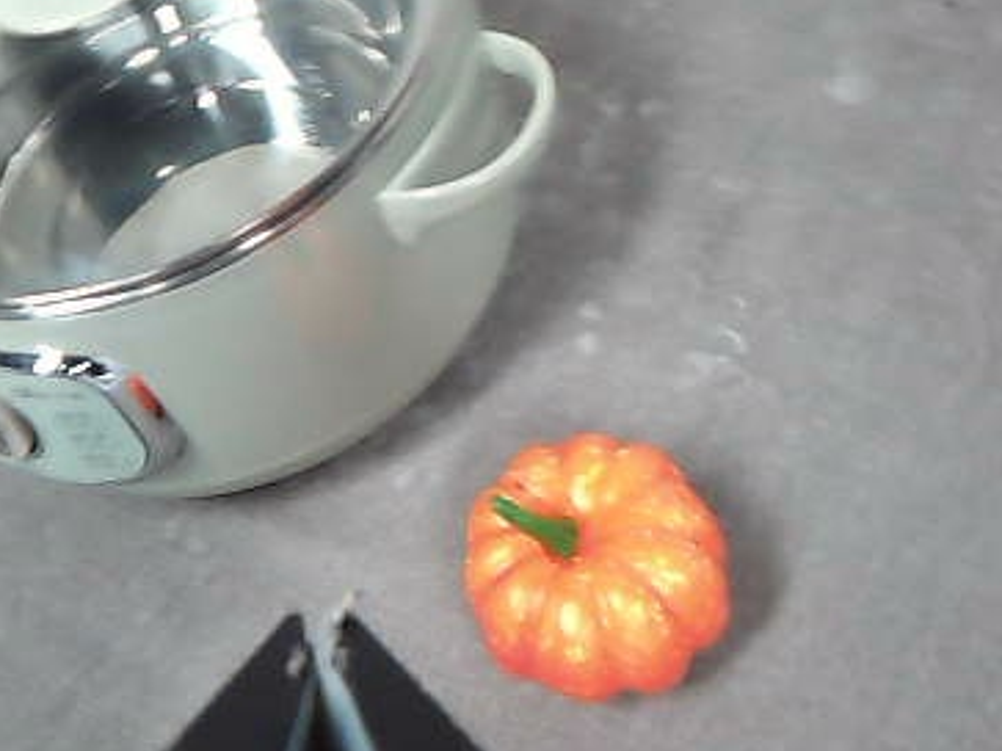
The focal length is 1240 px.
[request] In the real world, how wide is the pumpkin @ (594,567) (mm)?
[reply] Around 78 mm
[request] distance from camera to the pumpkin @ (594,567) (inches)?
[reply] Around 14.4 in
